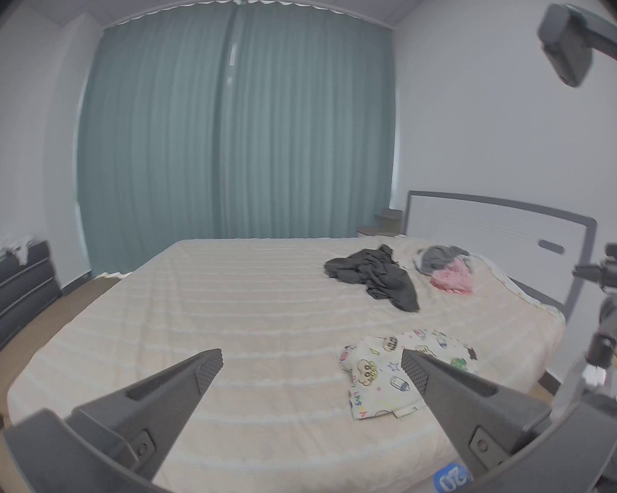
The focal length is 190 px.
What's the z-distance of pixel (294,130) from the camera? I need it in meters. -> 1.58 metres
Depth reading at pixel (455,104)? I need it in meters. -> 1.04 metres
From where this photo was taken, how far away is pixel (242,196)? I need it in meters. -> 1.64 metres
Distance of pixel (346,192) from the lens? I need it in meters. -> 1.84 metres
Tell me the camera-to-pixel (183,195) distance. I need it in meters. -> 1.51 metres
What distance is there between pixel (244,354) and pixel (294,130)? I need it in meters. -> 1.74 metres
